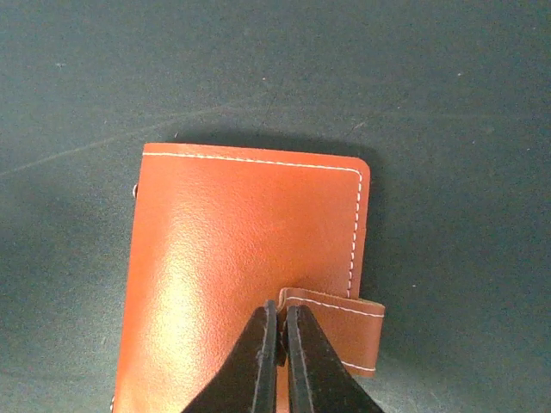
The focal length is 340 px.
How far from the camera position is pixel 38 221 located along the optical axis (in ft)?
0.437

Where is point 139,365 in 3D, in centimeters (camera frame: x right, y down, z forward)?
(-4.2, 5.0, 10.6)

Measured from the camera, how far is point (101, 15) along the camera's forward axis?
0.127 metres

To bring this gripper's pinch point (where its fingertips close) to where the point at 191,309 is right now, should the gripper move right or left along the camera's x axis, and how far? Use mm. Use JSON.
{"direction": "left", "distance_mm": 27}

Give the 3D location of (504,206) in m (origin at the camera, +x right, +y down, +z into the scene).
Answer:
(0.074, 0.000, 0.105)

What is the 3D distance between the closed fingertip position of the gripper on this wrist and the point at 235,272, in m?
0.020

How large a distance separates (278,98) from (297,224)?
46 mm

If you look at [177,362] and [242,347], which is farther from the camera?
[177,362]

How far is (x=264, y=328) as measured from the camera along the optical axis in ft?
0.258

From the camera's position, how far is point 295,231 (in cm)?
10.0

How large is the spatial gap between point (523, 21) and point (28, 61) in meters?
0.178

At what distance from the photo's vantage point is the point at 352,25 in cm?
11.2

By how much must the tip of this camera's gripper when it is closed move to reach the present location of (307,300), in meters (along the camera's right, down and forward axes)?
(0.007, -0.007, 0.001)

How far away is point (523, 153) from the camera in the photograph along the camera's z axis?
10.4 cm

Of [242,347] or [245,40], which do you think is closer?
[242,347]

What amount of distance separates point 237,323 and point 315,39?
9.7 centimetres

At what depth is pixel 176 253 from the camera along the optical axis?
104 millimetres

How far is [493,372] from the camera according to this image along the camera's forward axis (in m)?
0.107

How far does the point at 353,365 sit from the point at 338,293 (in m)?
0.020

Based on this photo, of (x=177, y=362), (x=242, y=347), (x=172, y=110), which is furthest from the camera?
(x=172, y=110)

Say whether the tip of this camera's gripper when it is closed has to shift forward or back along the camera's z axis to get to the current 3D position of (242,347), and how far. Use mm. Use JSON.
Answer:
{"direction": "back", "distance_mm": 26}

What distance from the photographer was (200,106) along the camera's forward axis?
121 millimetres

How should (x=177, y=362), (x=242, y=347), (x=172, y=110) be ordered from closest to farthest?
(x=242, y=347) < (x=177, y=362) < (x=172, y=110)

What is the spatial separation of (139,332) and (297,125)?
0.086 metres

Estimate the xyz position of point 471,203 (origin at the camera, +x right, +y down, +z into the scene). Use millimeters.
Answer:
(64, -1, 107)

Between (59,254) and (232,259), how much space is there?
0.257 ft

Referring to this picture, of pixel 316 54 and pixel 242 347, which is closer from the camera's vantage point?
pixel 242 347
